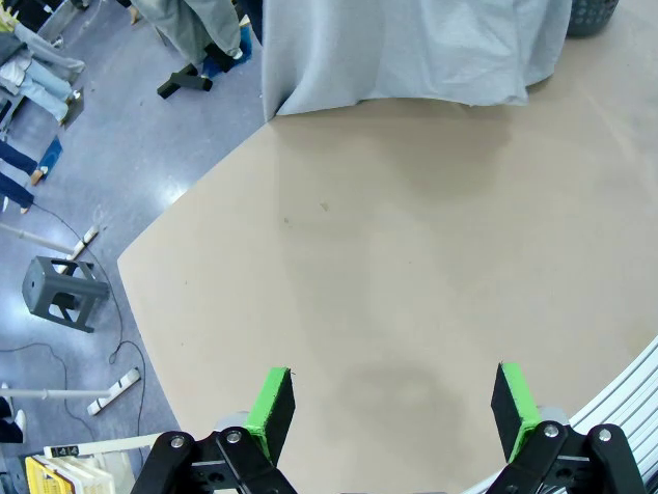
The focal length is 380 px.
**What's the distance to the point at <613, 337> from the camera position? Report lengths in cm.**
33.9 centimetres

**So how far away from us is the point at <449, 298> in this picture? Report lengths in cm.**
42.1 centimetres

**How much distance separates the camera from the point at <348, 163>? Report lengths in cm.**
50.6 centimetres

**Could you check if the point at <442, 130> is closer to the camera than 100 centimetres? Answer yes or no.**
Yes

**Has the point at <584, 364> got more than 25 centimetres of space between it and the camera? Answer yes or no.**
Yes

